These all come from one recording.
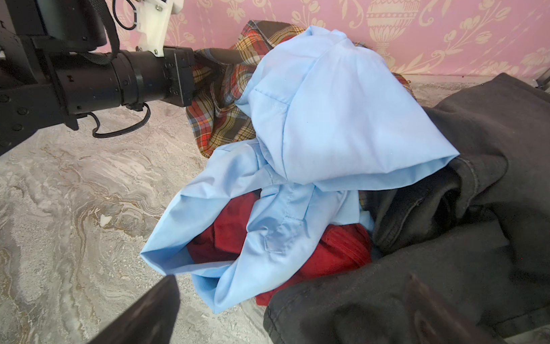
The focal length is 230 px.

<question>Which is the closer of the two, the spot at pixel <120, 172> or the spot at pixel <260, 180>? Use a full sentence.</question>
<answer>For the spot at pixel <120, 172> versus the spot at pixel <260, 180>, closer to the camera is the spot at pixel <260, 180>.</answer>
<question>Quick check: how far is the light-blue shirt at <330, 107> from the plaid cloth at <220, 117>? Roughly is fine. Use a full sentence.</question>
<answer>The actual distance between the light-blue shirt at <330, 107> and the plaid cloth at <220, 117> is close to 229 mm.</answer>
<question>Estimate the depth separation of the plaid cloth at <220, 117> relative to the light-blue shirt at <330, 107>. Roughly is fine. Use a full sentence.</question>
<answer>In this image, the plaid cloth at <220, 117> is behind the light-blue shirt at <330, 107> by roughly 174 mm.</answer>
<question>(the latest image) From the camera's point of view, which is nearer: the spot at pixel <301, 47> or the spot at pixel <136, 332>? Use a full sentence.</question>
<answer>From the camera's viewpoint, the closer of the spot at pixel <301, 47> and the spot at pixel <136, 332> is the spot at pixel <136, 332>.</answer>
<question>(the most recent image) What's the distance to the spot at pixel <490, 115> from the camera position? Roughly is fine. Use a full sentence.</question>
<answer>The image puts the spot at pixel <490, 115> at a depth of 220 mm.</answer>
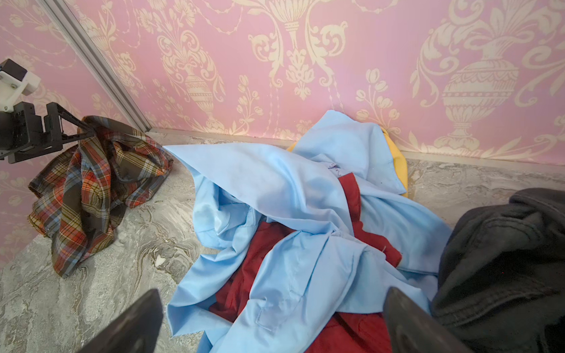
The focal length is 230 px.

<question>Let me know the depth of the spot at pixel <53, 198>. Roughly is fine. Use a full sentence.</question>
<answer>The camera depth at the spot at pixel <53, 198> is 443 mm.</answer>
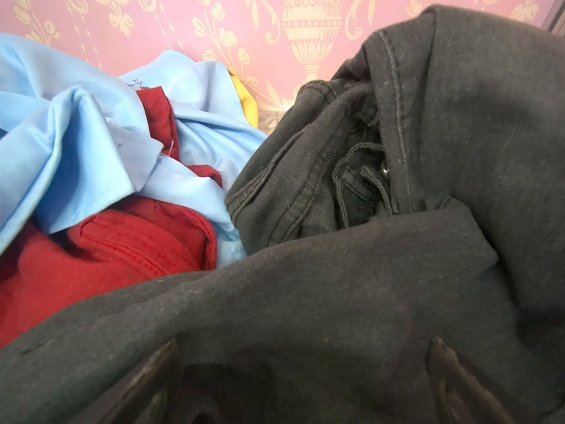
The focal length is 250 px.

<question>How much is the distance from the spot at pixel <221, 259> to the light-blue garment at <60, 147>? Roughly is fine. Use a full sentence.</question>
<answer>The distance separating the spot at pixel <221, 259> and the light-blue garment at <60, 147> is roughly 97 mm.</answer>
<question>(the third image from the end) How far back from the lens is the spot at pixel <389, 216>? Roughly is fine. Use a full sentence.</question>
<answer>The image puts the spot at pixel <389, 216> at a depth of 258 mm.</answer>
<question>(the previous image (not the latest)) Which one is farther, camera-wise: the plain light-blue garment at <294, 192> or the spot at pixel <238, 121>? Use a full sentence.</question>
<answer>In terms of distance to the camera, between the plain light-blue garment at <294, 192> and the spot at pixel <238, 121> the larger belongs to the spot at pixel <238, 121>.</answer>
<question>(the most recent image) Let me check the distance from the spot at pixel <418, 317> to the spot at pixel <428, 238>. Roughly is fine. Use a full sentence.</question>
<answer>As the crow flies, the spot at pixel <418, 317> to the spot at pixel <428, 238> is 37 mm.</answer>
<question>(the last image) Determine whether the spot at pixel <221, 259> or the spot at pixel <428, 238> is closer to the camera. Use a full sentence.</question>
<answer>The spot at pixel <221, 259> and the spot at pixel <428, 238> differ in depth, and the closer of them is the spot at pixel <428, 238>.</answer>
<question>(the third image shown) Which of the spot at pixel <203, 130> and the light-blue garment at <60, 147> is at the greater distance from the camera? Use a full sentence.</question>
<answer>Between the light-blue garment at <60, 147> and the spot at pixel <203, 130>, the one that lies farther from the camera is the spot at pixel <203, 130>.</answer>
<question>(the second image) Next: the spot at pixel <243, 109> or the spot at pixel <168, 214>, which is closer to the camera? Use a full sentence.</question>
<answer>For the spot at pixel <243, 109> versus the spot at pixel <168, 214>, closer to the camera is the spot at pixel <168, 214>.</answer>
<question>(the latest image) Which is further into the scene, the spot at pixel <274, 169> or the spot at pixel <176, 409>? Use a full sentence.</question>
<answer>Comparing how far the spot at pixel <274, 169> and the spot at pixel <176, 409> are from the camera, the farther is the spot at pixel <274, 169>.</answer>
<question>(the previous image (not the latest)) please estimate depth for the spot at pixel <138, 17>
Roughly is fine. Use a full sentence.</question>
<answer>The range from the camera to the spot at pixel <138, 17> is 474 mm.</answer>
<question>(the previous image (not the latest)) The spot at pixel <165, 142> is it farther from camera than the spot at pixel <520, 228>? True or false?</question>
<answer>True.</answer>
